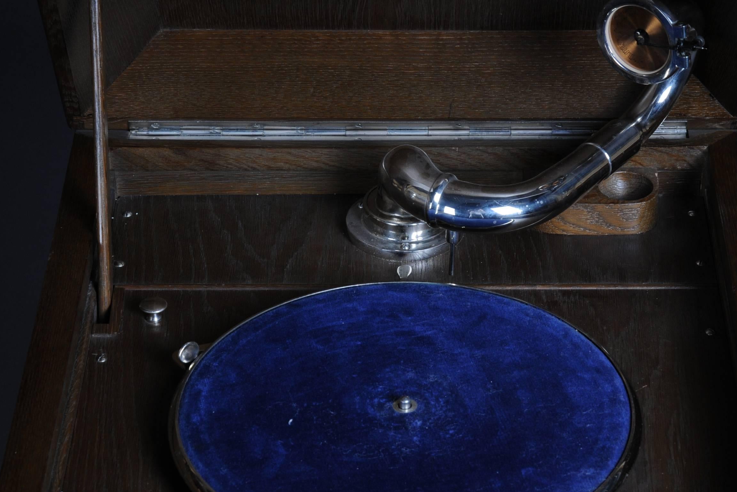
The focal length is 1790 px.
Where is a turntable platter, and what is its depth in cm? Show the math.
Location: (401, 418)
Opposite edges: (171, 418), (631, 418)
Apparent span = 631 − 171 = 460 px
Real span ≈ 29.9 cm
Depth = focal length × real span / apparent span = 1790 × 29.9 / 460 = 116.3 cm
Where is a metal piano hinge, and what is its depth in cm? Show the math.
Location: (379, 132)
Opposite edges: (128, 132), (686, 132)
Apparent span = 686 − 128 = 558 px
Real span ≈ 43.6 cm
Depth = focal length × real span / apparent span = 1790 × 43.6 / 558 = 139.9 cm
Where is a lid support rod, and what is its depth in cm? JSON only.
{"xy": [101, 152], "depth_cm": 127.3}
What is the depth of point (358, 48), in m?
1.468
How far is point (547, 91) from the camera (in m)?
1.433
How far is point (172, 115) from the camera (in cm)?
139.2
